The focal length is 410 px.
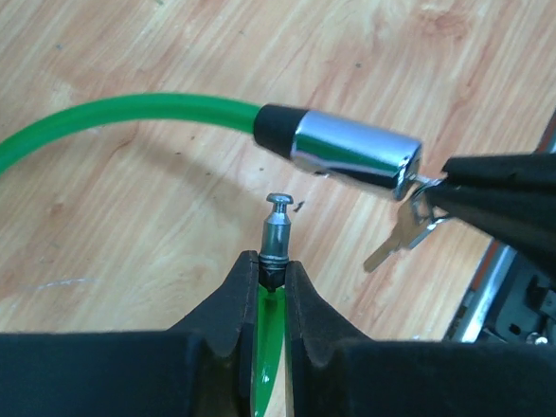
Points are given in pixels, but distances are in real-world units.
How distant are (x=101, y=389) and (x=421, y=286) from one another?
11.04 inches

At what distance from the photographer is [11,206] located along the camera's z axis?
0.754ft

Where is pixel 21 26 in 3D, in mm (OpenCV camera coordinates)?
(-150, -106, 236)

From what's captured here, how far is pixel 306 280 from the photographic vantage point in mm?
117

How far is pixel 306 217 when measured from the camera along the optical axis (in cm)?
26.8

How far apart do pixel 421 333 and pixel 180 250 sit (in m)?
0.174

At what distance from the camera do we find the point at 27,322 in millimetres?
228

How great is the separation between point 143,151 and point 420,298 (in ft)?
0.682

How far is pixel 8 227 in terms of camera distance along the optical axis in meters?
0.229

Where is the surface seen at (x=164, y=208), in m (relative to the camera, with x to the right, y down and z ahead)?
(-0.069, 0.000, 0.248)

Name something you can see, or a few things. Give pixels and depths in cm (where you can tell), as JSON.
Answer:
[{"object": "spare key", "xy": [395, 242]}, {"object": "green cable", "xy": [8, 140]}, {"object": "chrome barrel", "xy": [354, 154], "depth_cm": 13.0}]

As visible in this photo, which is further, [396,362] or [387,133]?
[387,133]

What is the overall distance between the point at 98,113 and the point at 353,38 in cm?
17.7

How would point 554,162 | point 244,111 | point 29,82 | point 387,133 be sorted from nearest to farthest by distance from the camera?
point 554,162
point 387,133
point 244,111
point 29,82

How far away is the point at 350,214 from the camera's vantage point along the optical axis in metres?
0.275

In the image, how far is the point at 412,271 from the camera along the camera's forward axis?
0.929 feet

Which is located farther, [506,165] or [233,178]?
[233,178]

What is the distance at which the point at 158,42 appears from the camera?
0.253m
